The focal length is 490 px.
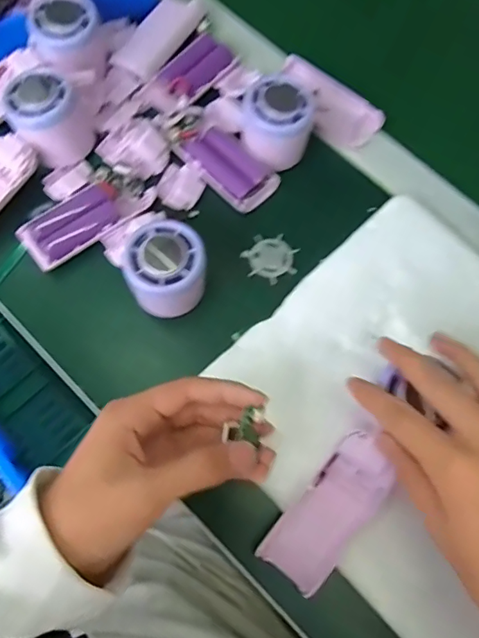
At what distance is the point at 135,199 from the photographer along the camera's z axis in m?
0.396

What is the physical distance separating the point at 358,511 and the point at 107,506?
161 millimetres

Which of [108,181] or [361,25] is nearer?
[108,181]

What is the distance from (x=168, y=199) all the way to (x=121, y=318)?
0.369 ft

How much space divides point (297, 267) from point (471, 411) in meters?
0.180

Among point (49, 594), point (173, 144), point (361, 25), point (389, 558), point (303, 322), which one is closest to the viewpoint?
point (49, 594)

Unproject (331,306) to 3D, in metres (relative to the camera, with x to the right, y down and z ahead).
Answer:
(0.071, -0.010, 0.377)

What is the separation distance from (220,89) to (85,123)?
12.4 centimetres

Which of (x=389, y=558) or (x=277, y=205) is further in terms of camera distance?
(x=277, y=205)

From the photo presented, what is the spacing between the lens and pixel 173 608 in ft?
1.384

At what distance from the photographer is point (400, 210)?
403mm

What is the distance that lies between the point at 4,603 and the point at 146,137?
1.086 ft

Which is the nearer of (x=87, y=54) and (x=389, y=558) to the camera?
(x=389, y=558)

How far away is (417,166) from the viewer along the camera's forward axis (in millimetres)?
419

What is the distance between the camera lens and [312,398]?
35.0 centimetres

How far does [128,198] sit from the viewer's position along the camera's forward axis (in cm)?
39.6

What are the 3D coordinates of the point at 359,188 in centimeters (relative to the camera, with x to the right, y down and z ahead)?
(10.0, -11.0, 41.1)

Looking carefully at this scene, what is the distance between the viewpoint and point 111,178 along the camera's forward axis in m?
0.391

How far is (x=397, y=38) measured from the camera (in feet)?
2.675

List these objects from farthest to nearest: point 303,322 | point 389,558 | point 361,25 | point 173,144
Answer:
point 361,25 → point 173,144 → point 303,322 → point 389,558

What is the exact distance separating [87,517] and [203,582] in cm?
27.3

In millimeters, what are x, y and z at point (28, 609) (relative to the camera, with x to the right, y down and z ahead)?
(-103, 142, 240)

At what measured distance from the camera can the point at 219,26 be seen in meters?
0.457
